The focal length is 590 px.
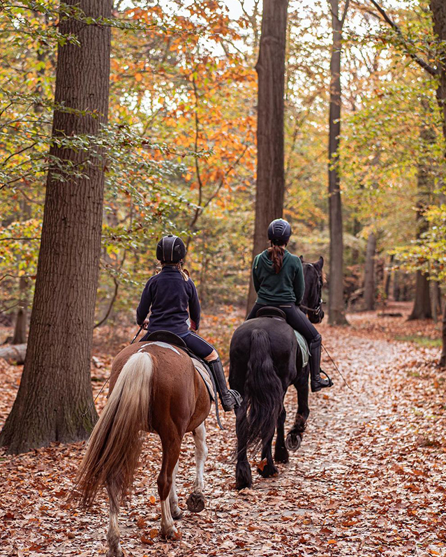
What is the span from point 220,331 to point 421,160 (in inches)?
293

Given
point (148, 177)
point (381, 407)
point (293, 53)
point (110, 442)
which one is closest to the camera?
point (110, 442)

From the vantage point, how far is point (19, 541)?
5.10 metres

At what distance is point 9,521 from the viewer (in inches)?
219

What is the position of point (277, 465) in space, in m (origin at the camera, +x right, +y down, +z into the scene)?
(0.70, 2.41, 7.51)

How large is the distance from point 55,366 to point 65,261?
144 cm

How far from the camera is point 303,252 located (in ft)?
118

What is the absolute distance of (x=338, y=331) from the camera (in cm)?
2279

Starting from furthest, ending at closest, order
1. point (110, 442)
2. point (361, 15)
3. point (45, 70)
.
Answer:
point (361, 15)
point (45, 70)
point (110, 442)

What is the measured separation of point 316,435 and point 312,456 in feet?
4.16

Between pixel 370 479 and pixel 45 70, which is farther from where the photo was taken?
pixel 45 70

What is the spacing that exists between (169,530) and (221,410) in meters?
6.66

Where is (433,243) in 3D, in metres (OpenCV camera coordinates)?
(4.70, -0.77, 13.11)

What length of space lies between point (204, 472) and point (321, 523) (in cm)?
213

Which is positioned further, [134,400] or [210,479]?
[210,479]

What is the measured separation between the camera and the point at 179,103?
13.8m

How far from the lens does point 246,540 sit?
5.20 meters

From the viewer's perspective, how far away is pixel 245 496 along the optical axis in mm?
6325

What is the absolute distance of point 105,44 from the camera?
8.37m

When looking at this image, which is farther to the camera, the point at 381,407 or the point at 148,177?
the point at 381,407

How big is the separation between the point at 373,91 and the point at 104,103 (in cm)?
919

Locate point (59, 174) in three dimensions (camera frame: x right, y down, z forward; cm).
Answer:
(-212, -135, 762)

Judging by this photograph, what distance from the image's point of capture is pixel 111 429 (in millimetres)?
4741
